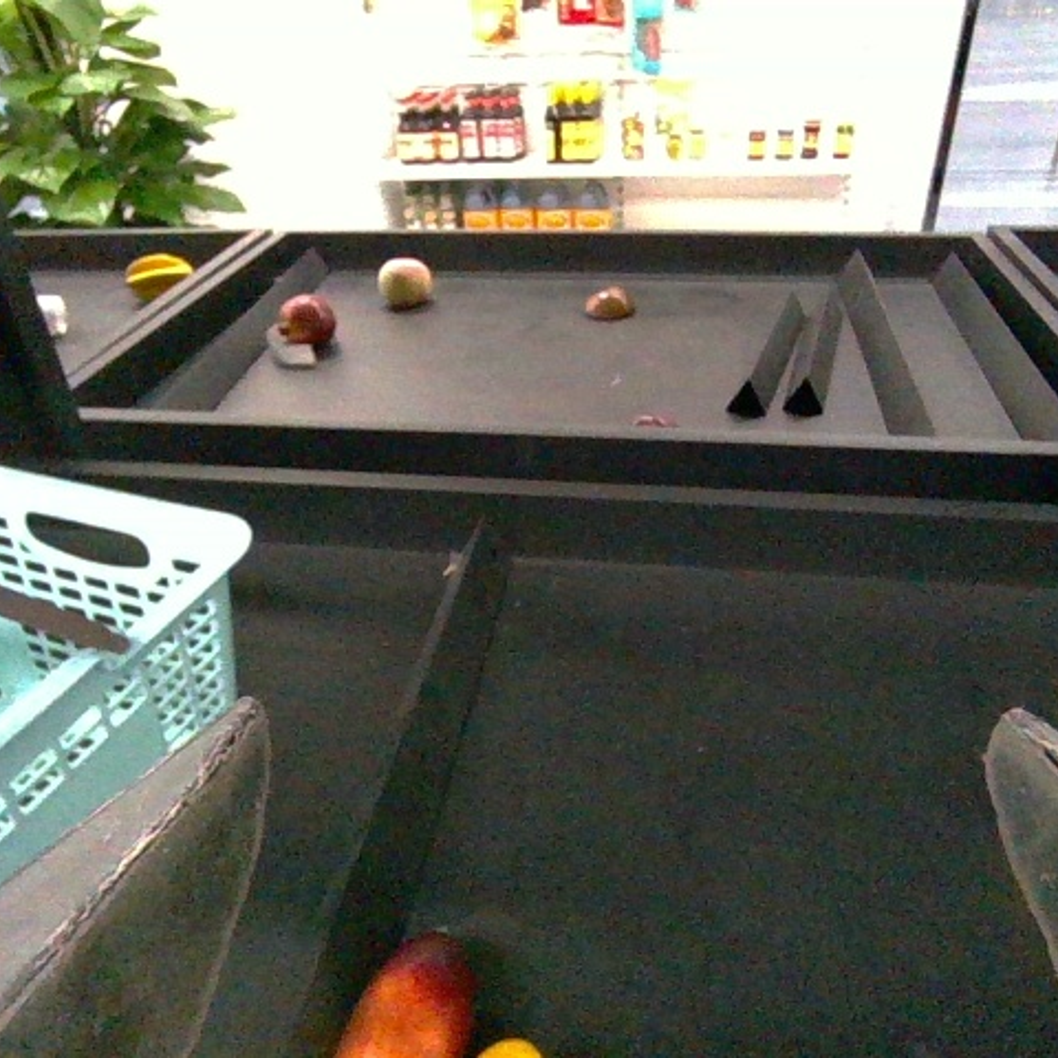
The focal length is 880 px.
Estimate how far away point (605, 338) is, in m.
1.318
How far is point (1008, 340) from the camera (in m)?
1.144
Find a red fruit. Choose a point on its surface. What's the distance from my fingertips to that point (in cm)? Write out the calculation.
Where the fingertips would meet: at (624, 736), depth ≈ 10.0 cm
Red fruit: at (413, 997), depth ≈ 44.6 cm
Ahead = object depth - fingertip depth = 44.6 - 10.0 = 34.6 cm
Right of the fingertips ≈ -8.1 cm
Down from the fingertips ≈ 21.2 cm
Distance = sqrt(ahead^2 + right^2 + down^2) = sqrt(34.6^2 + (-8.1)^2 + 21.2^2) = 41.4 cm
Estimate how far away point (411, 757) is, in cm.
57.9
